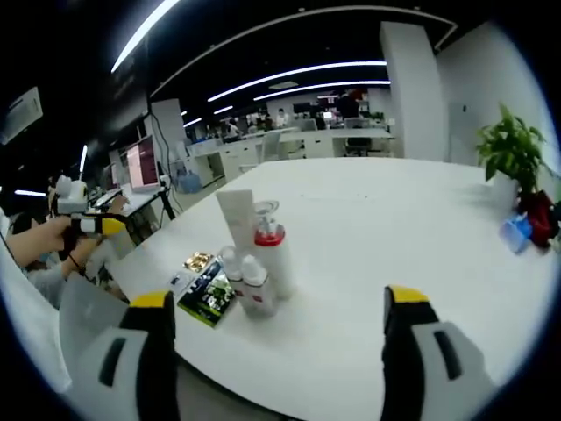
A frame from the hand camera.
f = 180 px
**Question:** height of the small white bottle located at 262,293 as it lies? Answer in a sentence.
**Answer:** The small white bottle located at 262,293 stands 116 mm high.

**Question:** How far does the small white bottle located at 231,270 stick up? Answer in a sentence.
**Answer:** The small white bottle located at 231,270 stands 119 mm high.

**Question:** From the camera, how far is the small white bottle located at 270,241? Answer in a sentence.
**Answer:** The range from the camera to the small white bottle located at 270,241 is 233 mm.

